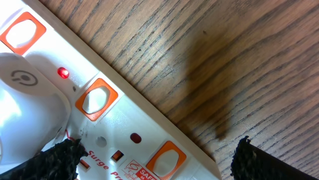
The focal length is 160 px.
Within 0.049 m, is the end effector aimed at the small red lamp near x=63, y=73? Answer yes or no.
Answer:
No
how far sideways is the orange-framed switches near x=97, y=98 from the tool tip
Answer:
3.4 cm to the left
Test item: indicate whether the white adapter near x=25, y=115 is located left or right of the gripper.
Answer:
Left
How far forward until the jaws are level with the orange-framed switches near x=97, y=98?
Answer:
0.8 cm
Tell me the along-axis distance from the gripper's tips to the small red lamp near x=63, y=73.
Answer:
1.2 cm
